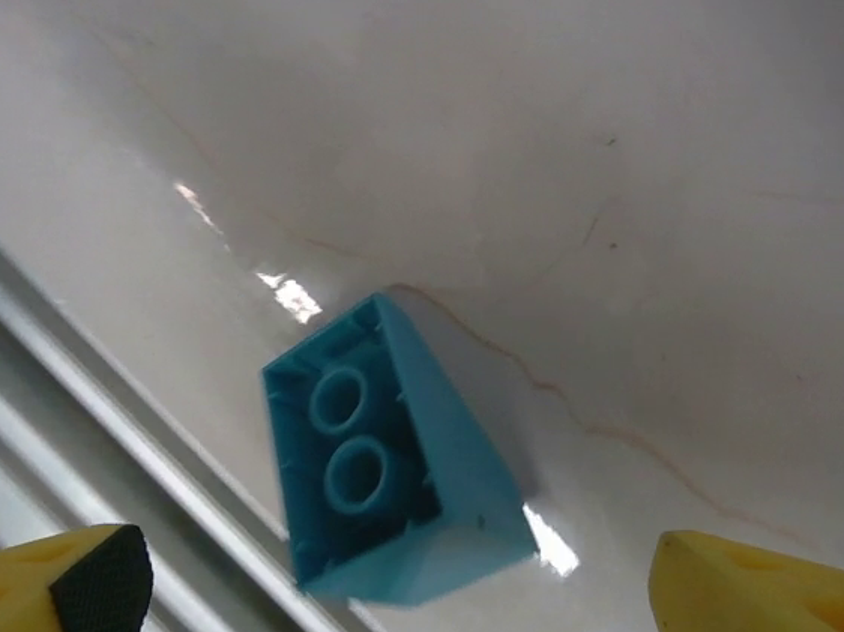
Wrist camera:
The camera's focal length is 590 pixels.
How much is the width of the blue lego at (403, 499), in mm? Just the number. 40
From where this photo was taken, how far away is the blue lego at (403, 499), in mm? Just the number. 100
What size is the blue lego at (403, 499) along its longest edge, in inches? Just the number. 2.2
